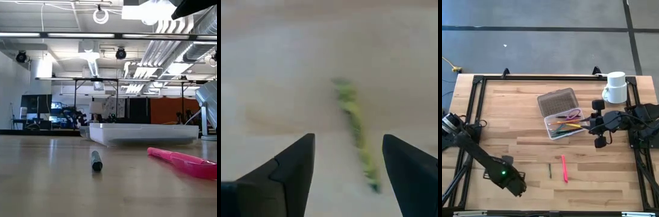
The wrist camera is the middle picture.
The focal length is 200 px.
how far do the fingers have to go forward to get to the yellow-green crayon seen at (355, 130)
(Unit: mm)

34 mm.

